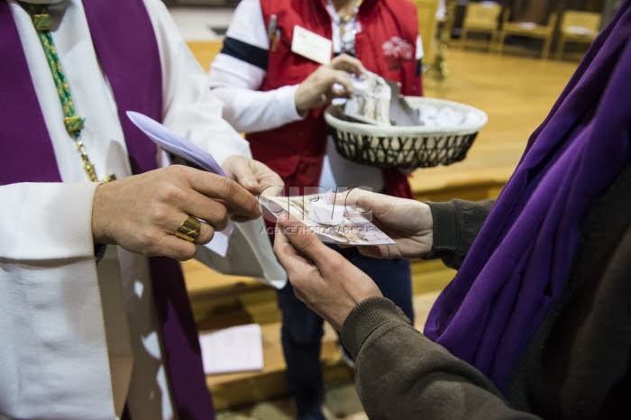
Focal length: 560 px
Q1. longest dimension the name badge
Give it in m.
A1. 0.08

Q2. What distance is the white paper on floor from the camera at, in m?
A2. 1.54

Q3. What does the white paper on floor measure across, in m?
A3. 0.17

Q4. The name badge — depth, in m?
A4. 1.10

